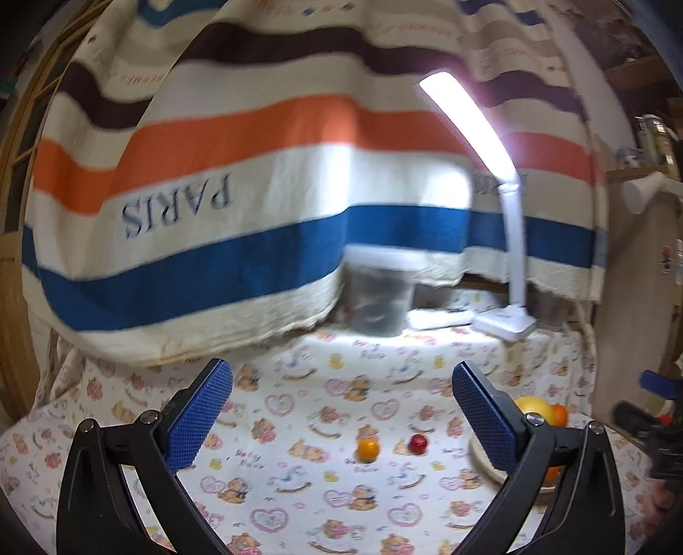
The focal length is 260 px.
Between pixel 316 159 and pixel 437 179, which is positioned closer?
pixel 316 159

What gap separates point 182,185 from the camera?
0.22 m

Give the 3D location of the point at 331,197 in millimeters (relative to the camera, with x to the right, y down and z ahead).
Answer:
(-9, -91, 264)

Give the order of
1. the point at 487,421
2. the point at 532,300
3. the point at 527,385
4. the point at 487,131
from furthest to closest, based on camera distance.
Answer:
the point at 532,300, the point at 527,385, the point at 487,131, the point at 487,421

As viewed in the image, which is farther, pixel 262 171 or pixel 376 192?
pixel 376 192

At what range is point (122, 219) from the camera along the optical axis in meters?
0.19

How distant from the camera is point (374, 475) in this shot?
242 mm

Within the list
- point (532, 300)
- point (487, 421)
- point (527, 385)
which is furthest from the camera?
point (532, 300)

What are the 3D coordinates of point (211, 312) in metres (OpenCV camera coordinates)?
(-0.128, 0.028, 0.237)

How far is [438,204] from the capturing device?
0.33m

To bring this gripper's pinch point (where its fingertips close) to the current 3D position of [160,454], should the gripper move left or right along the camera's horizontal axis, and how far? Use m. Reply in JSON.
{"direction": "left", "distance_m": 0.048}

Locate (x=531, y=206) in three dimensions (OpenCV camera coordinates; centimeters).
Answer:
(29.6, -12.0, 31.3)

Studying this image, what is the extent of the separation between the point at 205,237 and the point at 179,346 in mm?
113

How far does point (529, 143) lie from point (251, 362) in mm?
510

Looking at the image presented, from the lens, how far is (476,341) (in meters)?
0.32

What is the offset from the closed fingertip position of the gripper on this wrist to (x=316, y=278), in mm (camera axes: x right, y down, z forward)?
(-25, -41, 141)

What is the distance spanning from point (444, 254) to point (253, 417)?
332 millimetres

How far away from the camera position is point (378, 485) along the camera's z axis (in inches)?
8.91

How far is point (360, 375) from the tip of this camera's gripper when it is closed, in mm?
184

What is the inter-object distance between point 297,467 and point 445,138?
464 millimetres

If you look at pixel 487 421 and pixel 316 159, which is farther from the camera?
pixel 316 159

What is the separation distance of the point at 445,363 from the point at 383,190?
0.25m

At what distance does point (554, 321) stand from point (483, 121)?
38.3cm

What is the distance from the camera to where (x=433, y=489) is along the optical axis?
0.702ft

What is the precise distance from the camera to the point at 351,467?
25.5cm

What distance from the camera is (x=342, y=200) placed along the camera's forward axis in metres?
0.28

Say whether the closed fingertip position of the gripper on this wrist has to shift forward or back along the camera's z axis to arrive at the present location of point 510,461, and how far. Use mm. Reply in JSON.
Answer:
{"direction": "back", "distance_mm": 78}
